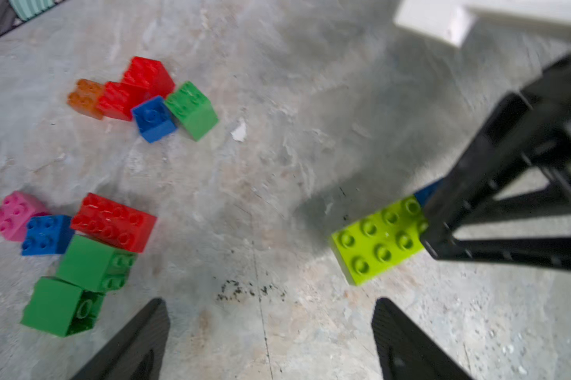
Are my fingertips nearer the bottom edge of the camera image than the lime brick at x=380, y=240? Yes.
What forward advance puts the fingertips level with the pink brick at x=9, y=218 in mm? The approach depth from the fingertips to the pink brick at x=9, y=218 is about 129 mm.
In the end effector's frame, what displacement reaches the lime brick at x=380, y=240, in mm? Using the gripper's own axes, the move from the fingertips to the lime brick at x=380, y=240 is 71 mm to the right, 34 mm down and 66 mm forward.
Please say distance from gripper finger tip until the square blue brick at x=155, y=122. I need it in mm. The square blue brick at x=155, y=122 sits 218 mm from the gripper's fingertips.
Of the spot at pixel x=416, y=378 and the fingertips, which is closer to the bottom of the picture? The spot at pixel x=416, y=378 is nearer the bottom of the picture than the fingertips.
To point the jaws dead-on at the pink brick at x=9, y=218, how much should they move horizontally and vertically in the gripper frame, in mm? The in-plane displacement from the gripper axis to the pink brick at x=9, y=218 amounts to 239 mm to the left and 69 mm down.
